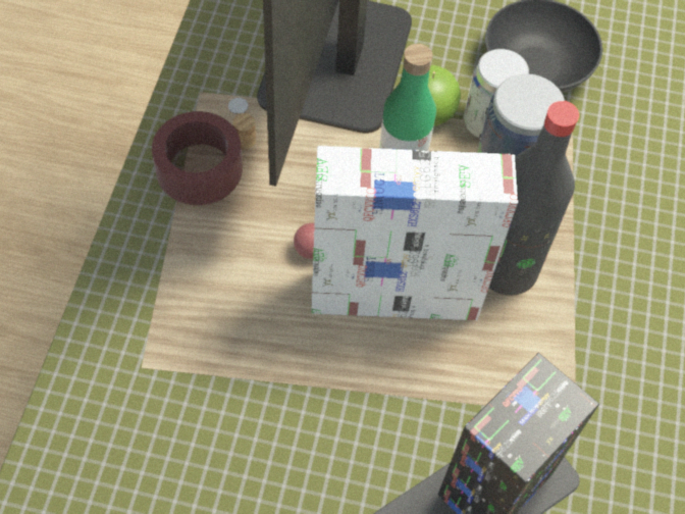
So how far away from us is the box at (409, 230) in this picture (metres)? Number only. 1.06
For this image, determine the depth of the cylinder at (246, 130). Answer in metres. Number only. 1.31
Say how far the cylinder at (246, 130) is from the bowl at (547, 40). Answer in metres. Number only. 0.44
